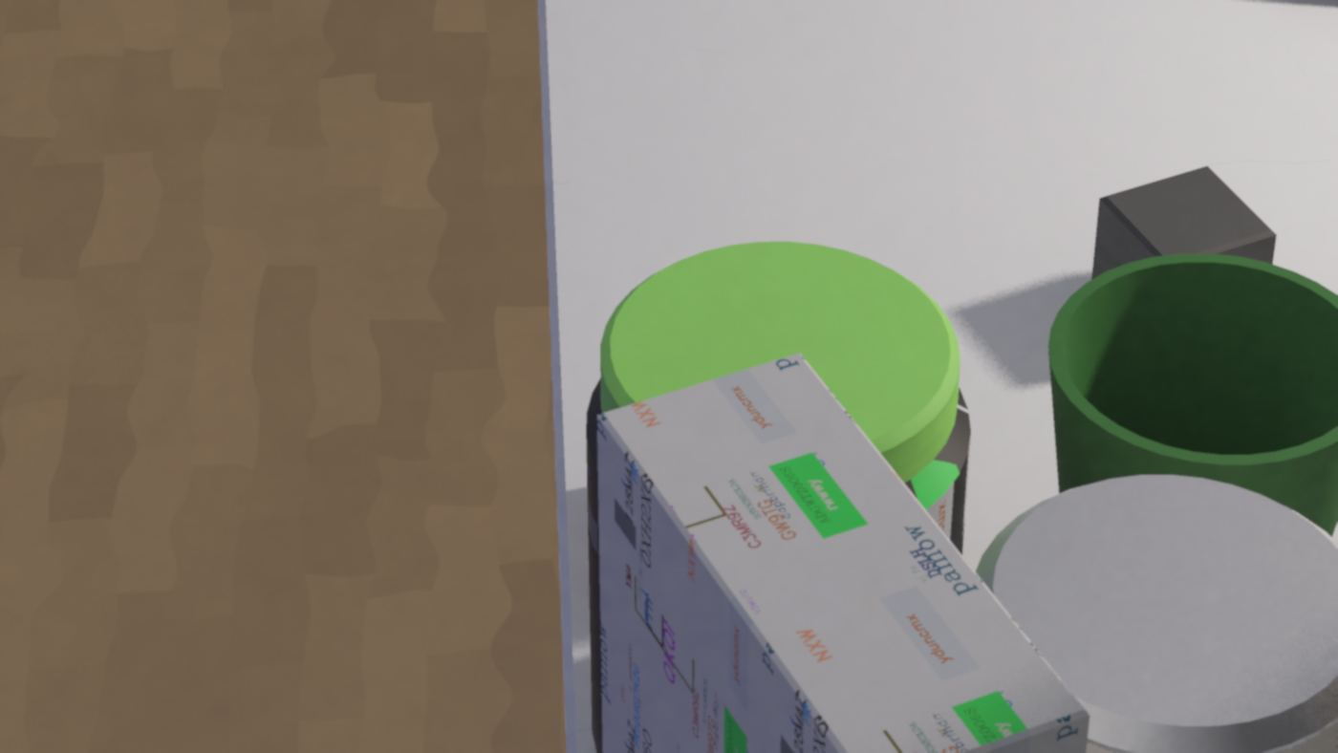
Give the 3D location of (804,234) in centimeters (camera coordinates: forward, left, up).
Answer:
(90.5, -3.4, 3.6)

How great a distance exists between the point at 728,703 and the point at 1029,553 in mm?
101

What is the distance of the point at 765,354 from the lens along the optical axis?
0.696 m

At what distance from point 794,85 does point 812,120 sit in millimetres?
17

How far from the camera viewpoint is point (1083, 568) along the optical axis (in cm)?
64.7

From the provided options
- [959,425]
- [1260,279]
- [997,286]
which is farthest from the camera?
[997,286]

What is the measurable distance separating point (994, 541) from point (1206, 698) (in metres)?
0.056

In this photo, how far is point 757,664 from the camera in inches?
21.70

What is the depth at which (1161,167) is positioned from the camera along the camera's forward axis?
0.927m

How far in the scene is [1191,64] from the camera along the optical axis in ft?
3.160

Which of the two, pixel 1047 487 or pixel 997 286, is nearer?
pixel 1047 487

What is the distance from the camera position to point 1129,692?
622 millimetres

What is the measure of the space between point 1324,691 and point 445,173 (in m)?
1.551

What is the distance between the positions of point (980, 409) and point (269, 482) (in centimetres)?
111.5

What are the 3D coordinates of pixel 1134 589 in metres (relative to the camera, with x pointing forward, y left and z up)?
(0.643, -0.084, -0.038)

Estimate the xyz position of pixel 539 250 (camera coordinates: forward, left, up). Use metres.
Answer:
(2.086, 0.076, 0.073)

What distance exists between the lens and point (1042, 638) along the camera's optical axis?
63.3 cm

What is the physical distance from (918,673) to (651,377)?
6.33 inches

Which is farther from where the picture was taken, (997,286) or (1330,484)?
(997,286)

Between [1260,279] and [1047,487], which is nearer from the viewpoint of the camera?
[1260,279]

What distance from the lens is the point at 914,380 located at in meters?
0.689

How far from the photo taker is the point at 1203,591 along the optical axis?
64.2 centimetres

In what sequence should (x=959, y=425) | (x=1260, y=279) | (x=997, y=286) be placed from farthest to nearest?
(x=997, y=286) → (x=1260, y=279) → (x=959, y=425)
